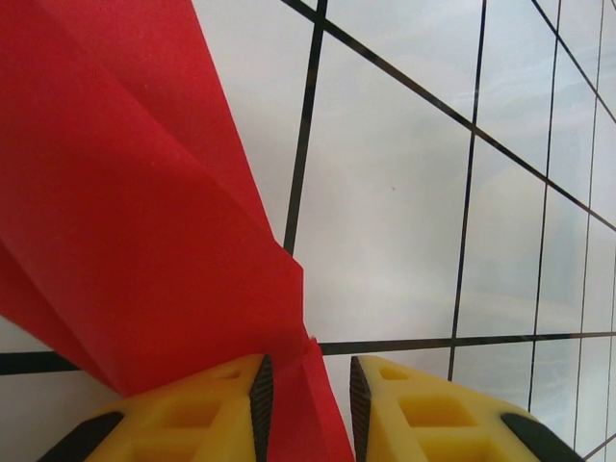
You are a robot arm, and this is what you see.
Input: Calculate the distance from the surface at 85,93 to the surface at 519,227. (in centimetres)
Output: Around 22.0 cm.
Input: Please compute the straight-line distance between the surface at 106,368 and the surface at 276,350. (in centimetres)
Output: ~4.2 cm
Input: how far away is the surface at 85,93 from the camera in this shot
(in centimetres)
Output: About 7.1 cm.
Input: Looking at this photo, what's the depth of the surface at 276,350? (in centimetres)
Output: 10.3 cm, roughly.
